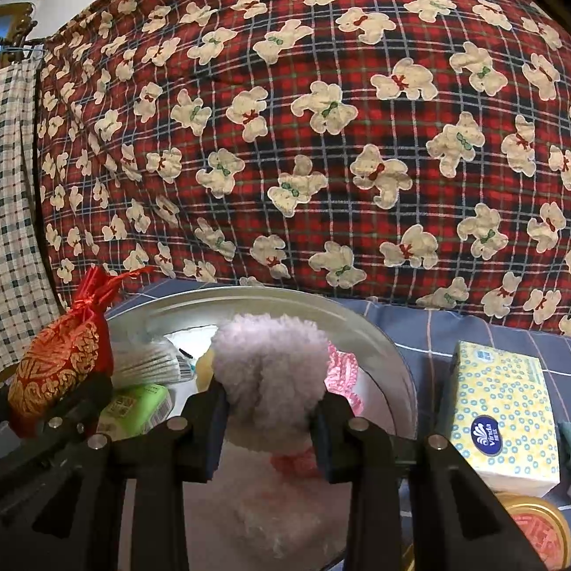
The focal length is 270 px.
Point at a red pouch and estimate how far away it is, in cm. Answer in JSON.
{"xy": [72, 348], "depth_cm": 10.8}
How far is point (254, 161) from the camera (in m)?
0.313
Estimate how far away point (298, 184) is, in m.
0.309
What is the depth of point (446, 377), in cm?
19.3
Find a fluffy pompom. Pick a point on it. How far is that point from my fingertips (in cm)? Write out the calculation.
Where the fingertips would meet: at (267, 377), depth ≈ 12.9 cm
Fluffy pompom: at (270, 363), depth ≈ 9.5 cm
Forward = object depth - fingertip depth = 9.5 - 12.9 = -3.4 cm
Right of the fingertips ≈ 0.1 cm
Down from the fingertips ≈ -1.5 cm
Distance = √(forward² + right² + down²) = √((-3.4)² + 0.1² + (-1.5)²) = 3.7 cm
